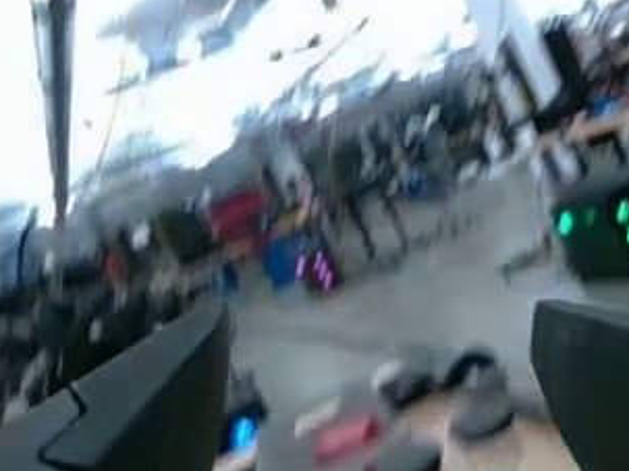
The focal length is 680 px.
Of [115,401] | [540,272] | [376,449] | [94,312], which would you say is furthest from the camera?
[540,272]

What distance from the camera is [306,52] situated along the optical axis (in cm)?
467.8

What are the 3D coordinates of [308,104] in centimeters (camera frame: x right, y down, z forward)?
(-4.1, -92.4, 475.5)

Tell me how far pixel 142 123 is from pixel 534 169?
263.1 centimetres

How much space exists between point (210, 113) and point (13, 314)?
13.828 feet

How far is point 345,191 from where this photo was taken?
4857mm

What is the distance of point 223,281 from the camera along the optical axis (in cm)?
488.0

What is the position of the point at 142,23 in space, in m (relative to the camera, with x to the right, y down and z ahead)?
(-1.146, -1.412, 4.481)

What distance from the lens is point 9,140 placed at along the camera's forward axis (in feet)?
13.985

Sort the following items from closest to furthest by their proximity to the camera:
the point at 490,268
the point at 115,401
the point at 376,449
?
the point at 115,401 < the point at 376,449 < the point at 490,268

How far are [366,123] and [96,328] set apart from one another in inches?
169.93

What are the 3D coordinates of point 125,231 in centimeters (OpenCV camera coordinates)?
(-132.0, -3.1, 475.6)

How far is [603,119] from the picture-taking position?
3518 mm

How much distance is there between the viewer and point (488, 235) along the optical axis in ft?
16.134

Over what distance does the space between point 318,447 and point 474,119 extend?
4373 millimetres

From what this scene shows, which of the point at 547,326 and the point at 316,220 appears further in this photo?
the point at 316,220

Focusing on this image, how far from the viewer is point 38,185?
4453 millimetres

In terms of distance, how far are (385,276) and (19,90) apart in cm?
283.5

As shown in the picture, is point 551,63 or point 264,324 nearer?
point 551,63

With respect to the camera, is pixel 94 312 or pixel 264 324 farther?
pixel 264 324

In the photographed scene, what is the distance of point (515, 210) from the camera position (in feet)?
15.852

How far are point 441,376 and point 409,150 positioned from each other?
4.132 meters

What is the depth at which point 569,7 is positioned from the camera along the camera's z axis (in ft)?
14.002
